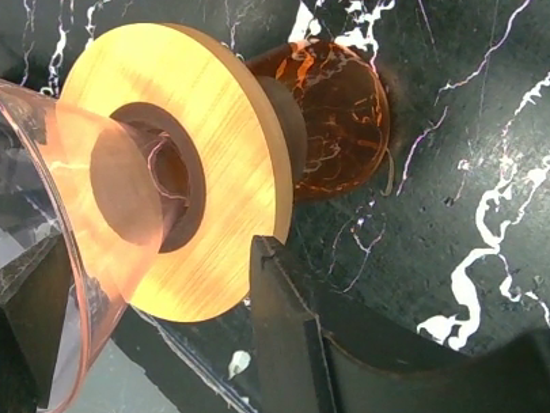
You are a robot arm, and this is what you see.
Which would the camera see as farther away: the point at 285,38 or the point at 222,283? point at 285,38
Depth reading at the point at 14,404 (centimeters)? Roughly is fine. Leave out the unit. 9
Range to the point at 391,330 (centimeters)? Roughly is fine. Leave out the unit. 9
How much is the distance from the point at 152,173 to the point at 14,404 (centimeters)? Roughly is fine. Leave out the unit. 13
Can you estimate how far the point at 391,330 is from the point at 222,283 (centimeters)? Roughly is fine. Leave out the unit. 14
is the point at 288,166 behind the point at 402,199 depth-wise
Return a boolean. false
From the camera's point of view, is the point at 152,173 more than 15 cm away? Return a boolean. true
